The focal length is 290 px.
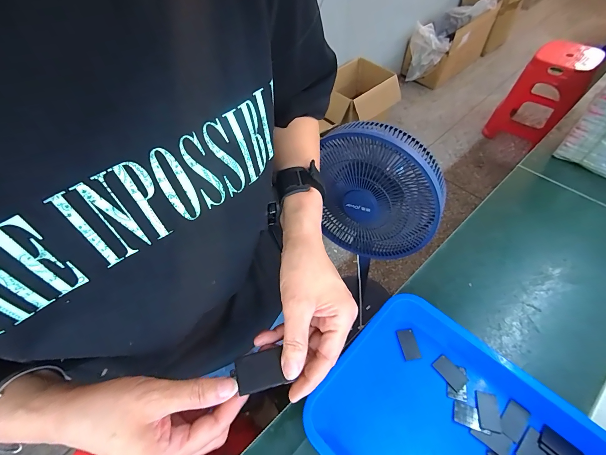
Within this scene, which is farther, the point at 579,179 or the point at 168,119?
the point at 579,179

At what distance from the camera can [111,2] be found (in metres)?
0.15

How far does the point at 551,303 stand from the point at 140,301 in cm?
62.5

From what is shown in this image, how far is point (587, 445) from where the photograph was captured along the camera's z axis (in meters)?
0.38

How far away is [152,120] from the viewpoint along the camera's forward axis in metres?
0.18

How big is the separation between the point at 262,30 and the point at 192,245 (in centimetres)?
17.3

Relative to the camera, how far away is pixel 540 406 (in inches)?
16.06

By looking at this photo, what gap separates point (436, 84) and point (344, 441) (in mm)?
2118

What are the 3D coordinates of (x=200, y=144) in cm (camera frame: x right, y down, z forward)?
(-7.4, -6.0, 21.1)

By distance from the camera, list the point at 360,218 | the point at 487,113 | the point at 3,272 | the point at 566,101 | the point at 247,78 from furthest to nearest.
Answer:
the point at 487,113 → the point at 566,101 → the point at 360,218 → the point at 247,78 → the point at 3,272

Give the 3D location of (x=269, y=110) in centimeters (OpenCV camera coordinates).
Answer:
(-2.9, -9.9, 25.0)

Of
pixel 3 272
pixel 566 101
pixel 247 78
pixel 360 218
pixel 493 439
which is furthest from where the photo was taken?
pixel 566 101

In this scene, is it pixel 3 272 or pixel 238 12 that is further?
pixel 238 12

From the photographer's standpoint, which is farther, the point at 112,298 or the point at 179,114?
the point at 112,298

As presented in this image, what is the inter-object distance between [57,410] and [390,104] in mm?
1716

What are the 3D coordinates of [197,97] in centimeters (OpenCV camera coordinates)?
(-7.1, -8.7, 19.7)

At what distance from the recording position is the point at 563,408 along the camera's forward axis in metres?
0.39

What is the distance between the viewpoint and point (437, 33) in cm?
174.9

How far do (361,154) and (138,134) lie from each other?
431mm

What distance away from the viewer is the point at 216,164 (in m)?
0.22

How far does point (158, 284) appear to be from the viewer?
23.5 centimetres

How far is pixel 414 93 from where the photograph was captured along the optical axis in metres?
1.94

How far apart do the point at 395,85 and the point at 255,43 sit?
154.8 cm
